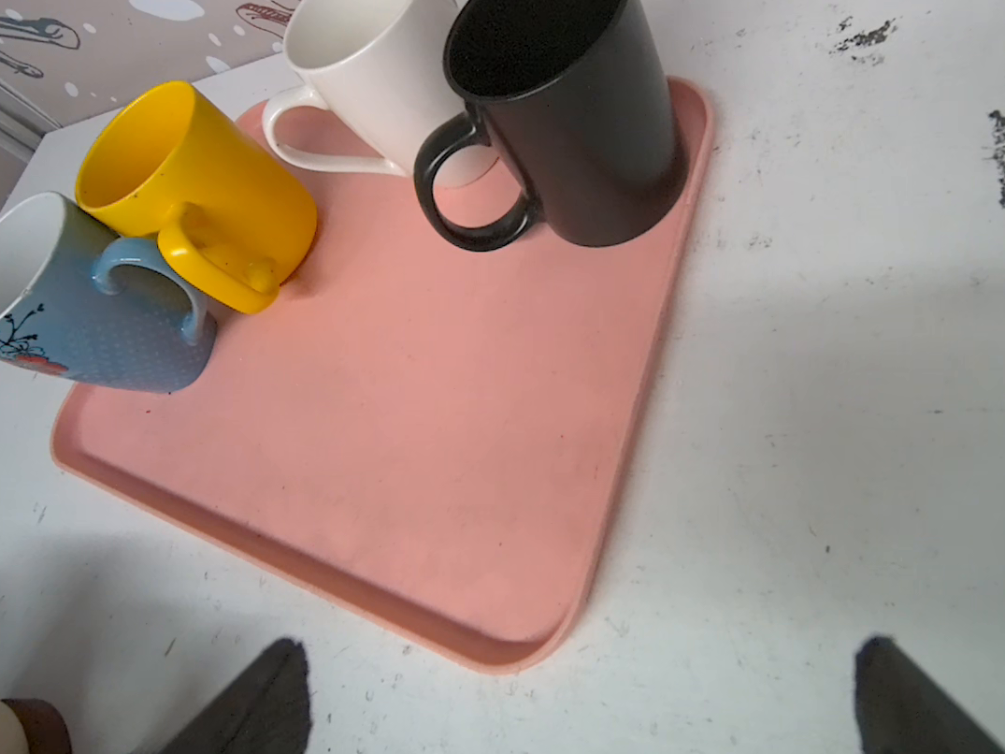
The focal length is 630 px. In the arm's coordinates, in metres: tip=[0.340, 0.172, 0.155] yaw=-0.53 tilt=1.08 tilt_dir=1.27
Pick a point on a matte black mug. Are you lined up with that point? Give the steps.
Matte black mug: at (543, 7)
Going straight down, the gripper lands at: (750, 700)
Gap right in the image ≈ -0.036 m
Gap up in the image ≈ 0.244 m
Image right, in the arm's axes = (cos(yaw), sin(yaw)) = (cos(-0.53), sin(-0.53)) = (0.863, -0.506)
Image up, in the arm's axes = (-sin(yaw), cos(yaw)) = (0.506, 0.863)
Move = gap right × image right + gap up × image up = -0.036 × (0.863, -0.506) + 0.244 × (0.506, 0.863) = (0.092, 0.229) m
Goal = tip + move = (0.340, 0.172) + (0.092, 0.229) = (0.432, 0.401) m
Length of the move = √(0.092² + 0.229²) = 0.247 m
Lined up (within 0.02 m)? 0.247 ≥ 0.02, so no
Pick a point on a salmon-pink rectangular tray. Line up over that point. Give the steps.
Salmon-pink rectangular tray: at (394, 444)
Going straight down, the gripper lands at: (750, 700)
Gap right in the image ≈ -0.152 m
Gap up in the image ≈ 0.103 m
Image right, in the arm's axes = (cos(yaw), sin(yaw)) = (cos(-0.53), sin(-0.53)) = (0.863, -0.506)
Image up, in the arm's axes = (-sin(yaw), cos(yaw)) = (0.506, 0.863)
Move = gap right × image right + gap up × image up = -0.152 × (0.863, -0.506) + 0.103 × (0.506, 0.863) = (-0.079, 0.166) m
Goal = tip + move = (0.340, 0.172) + (-0.079, 0.166) = (0.261, 0.338) m
Length of the move = √((-0.079)² + 0.166²) = 0.184 m
Lined up to begin with (within 0.02 m)? 0.184 ≥ 0.02, so no
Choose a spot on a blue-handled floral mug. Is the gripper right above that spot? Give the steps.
Blue-handled floral mug: at (70, 300)
Going straight down, the gripper lands at: (750, 700)
Gap right in the image ≈ -0.286 m
Gap up in the image ≈ 0.162 m
Image right, in the arm's axes = (cos(yaw), sin(yaw)) = (cos(-0.53), sin(-0.53)) = (0.863, -0.506)
Image up, in the arm's axes = (-sin(yaw), cos(yaw)) = (0.506, 0.863)
Move = gap right × image right + gap up × image up = -0.286 × (0.863, -0.506) + 0.162 × (0.506, 0.863) = (-0.165, 0.285) m
Goal = tip + move = (0.340, 0.172) + (-0.165, 0.285) = (0.175, 0.457) m
Length of the move = √((-0.165)² + 0.285²) = 0.329 m
Lined up (within 0.02 m)? 0.329 ≥ 0.02, so no
